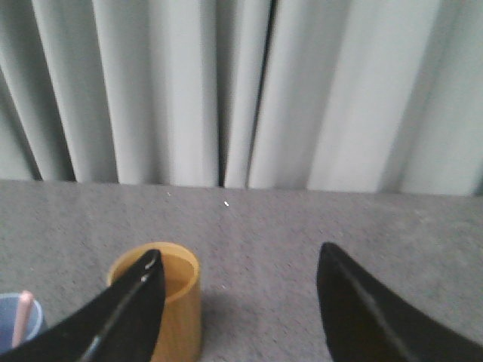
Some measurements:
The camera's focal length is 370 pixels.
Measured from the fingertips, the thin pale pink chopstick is 25.8 cm away.
